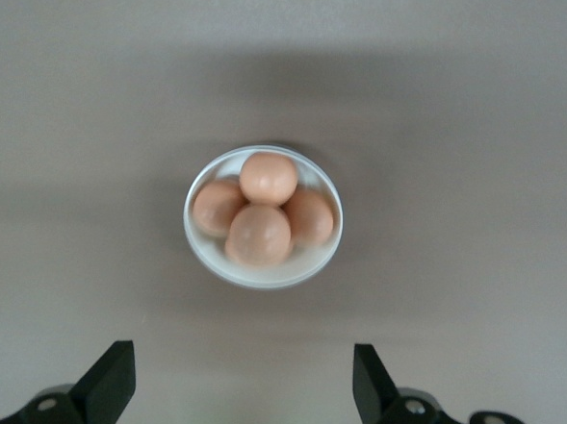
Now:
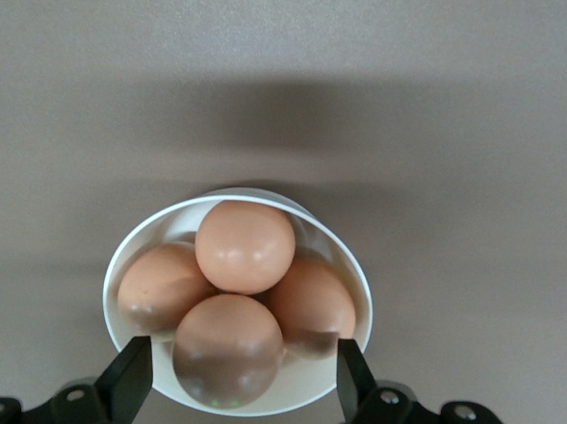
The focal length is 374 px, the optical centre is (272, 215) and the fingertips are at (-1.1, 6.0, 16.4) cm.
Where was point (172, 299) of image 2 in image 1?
[226, 209]
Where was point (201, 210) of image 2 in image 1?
[240, 158]
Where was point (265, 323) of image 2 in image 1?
[280, 221]
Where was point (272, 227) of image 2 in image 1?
[285, 168]
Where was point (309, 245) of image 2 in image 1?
[307, 182]
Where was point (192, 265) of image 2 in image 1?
[235, 191]
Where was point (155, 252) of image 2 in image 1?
[213, 184]
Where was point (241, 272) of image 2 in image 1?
[267, 192]
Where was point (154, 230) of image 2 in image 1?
[211, 172]
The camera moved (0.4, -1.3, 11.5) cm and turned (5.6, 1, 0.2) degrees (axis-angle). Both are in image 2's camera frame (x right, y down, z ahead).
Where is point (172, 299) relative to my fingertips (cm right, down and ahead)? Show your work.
In image 1: (226, 209)
Lens distortion: small
Without the rotation = (226, 209) rotated by (-5.6, -1, -0.2) degrees = (219, 246)
Parallax in y = 246 - 299 = -53 px
Pixels from centre = 246 - 215 = 31 px
Depth = (focal length * move down - pixels from centre * move ahead) / parallax = (374 * (-1.3) - 31 * 11.5) / (-53) = (-486.2 - 356.5) / (-53) = -842.7 / (-53) = 15.9 cm
Right of the camera = (x - centre x) * depth / focal length = (172 - 272) * 15.9 / 374 = -4.3 cm
Down from the camera = (y - centre y) * depth / focal length = (299 - 215) * 15.9 / 374 = 3.6 cm
From the fingertips = (right, down, depth) - fingertips = (-4.3, 3.6, 15.9) - (-1.1, 6.0, 16.4) = (-3.2, -2.4, -0.5) cm
If I closed now, would that point be between the fingertips? no
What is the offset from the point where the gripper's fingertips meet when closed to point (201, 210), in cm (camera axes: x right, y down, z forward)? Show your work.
In image 1: (240, 158)
Lens distortion: small
Without the rotation = (240, 158) rotated by (-5.6, -1, -0.2) degrees = (234, 195)
Parallax in x = 234 - 201 = 33 px
Pixels from centre = 234 - 272 = -38 px
Depth = (focal length * move right - pixels from centre * move ahead) / parallax = (374 * 0.4 - (-38) * 11.5) / 33 = (149.6 - (-437)) / 33 = 586.6 / 33 = 17.8 cm
Right of the camera = (x - centre x) * depth / focal length = (201 - 272) * 17.8 / 374 = -3.4 cm
Down from the camera = (y - centre y) * depth / focal length = (210 - 215) * 17.8 / 374 = -0.2 cm
From the fingertips = (right, down, depth) - fingertips = (-3.4, -0.2, 17.8) - (-1.1, 6.0, 16.4) = (-2.3, -6.2, 1.4) cm
If I closed now, would that point be between the fingertips? no
